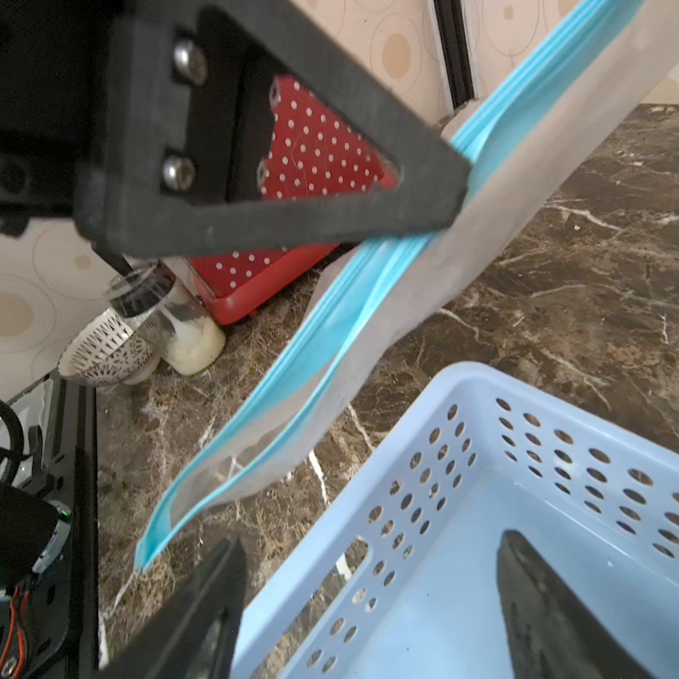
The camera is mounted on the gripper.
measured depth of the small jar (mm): 358
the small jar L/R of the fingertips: left
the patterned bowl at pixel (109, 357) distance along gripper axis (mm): 273
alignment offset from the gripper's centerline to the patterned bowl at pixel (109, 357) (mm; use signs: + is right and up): -269, -102
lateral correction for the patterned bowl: left
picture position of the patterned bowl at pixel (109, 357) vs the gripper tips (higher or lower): higher
